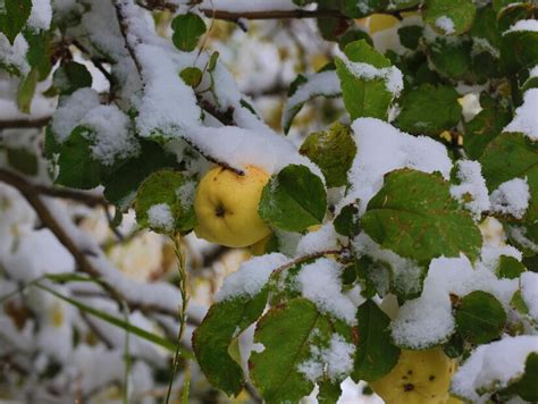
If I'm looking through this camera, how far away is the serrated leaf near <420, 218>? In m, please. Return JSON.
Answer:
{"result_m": 0.805}
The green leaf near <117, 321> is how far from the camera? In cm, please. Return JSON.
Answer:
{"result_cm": 117.8}
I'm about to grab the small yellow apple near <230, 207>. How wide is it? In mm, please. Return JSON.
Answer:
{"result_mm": 51}
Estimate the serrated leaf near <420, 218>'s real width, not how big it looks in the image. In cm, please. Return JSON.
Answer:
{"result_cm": 5.4}
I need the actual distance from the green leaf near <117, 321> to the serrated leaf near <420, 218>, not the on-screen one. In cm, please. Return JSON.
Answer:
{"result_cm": 44.5}
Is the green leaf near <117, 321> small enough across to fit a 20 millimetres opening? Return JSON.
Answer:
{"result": true}
